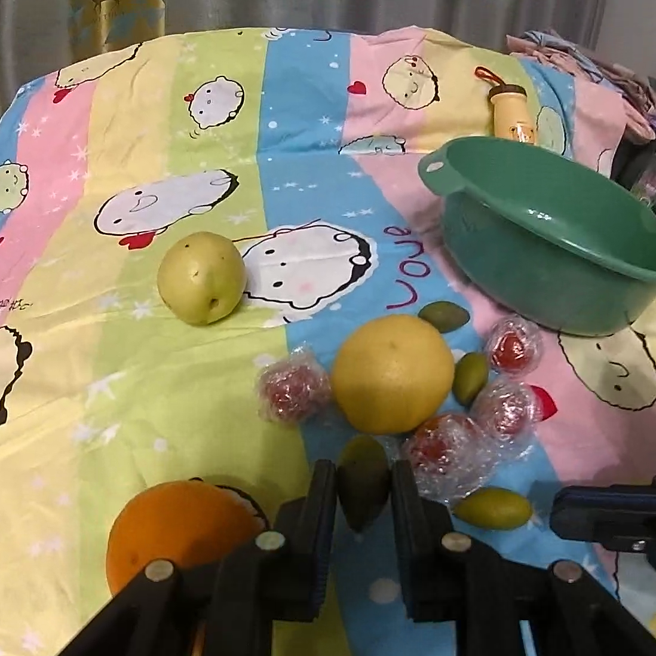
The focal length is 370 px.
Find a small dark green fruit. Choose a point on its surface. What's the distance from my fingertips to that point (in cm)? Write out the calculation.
Where the fingertips would meet: at (366, 475), depth: about 13.1 cm
Small dark green fruit: at (361, 480), depth: about 11.5 cm
Forward = object depth - fingertip depth = 11.5 - 13.1 = -1.6 cm
Right of the fingertips: about -0.2 cm
Down from the fingertips: about -0.3 cm
Distance = sqrt(forward^2 + right^2 + down^2) = sqrt((-1.6)^2 + (-0.2)^2 + (-0.3)^2) = 1.6 cm
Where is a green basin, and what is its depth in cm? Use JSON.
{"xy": [557, 235], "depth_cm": 16.2}
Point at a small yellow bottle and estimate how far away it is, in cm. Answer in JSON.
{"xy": [512, 112], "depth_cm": 41.3}
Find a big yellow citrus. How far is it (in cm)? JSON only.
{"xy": [393, 373], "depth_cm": 14.8}
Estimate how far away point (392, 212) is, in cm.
31.1
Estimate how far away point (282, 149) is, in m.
0.422
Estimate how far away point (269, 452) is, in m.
0.162
